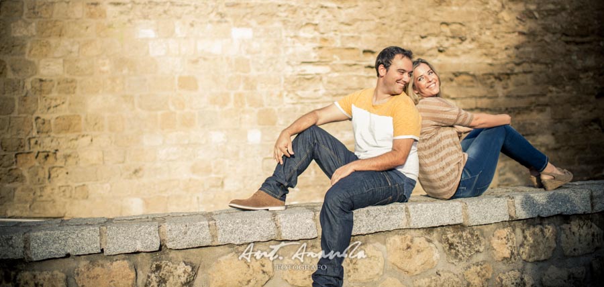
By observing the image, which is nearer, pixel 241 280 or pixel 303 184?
pixel 241 280

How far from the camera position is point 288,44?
650 cm

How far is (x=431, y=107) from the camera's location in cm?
328

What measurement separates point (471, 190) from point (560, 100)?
491 centimetres

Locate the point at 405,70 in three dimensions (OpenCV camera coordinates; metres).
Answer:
(0.65, -0.46, 3.15)

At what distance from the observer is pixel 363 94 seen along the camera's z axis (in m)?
3.34

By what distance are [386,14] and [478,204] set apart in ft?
13.6

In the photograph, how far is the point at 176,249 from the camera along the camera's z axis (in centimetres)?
281

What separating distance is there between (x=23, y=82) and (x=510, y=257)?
5638 millimetres

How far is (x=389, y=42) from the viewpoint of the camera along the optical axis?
679cm

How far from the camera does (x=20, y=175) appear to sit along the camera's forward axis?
5977 mm

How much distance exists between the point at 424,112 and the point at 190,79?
149 inches

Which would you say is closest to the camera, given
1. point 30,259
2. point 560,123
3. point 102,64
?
point 30,259

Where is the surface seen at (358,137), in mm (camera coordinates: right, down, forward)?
(370, -42, 3262)

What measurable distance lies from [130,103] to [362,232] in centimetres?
419

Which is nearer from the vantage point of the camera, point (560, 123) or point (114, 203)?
point (114, 203)

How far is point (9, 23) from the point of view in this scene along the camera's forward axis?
596cm

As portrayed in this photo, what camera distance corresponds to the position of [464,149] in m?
3.72

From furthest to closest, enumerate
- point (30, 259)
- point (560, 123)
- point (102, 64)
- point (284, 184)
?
point (560, 123)
point (102, 64)
point (284, 184)
point (30, 259)

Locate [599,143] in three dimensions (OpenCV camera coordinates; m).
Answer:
(4.44, -0.01, 7.45)

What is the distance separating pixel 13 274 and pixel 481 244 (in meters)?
2.75

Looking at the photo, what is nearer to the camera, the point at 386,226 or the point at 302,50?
the point at 386,226

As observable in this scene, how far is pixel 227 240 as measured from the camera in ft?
9.29
